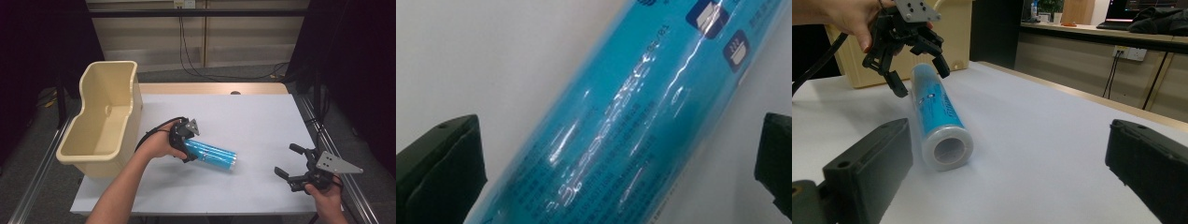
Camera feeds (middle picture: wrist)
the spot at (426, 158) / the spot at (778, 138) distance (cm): 8.3
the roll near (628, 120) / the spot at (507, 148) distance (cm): 8.3
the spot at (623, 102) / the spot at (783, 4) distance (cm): 7.8
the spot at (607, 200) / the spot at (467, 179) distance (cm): 4.2
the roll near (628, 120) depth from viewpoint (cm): 9.5
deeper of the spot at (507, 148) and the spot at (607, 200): spot at (507, 148)
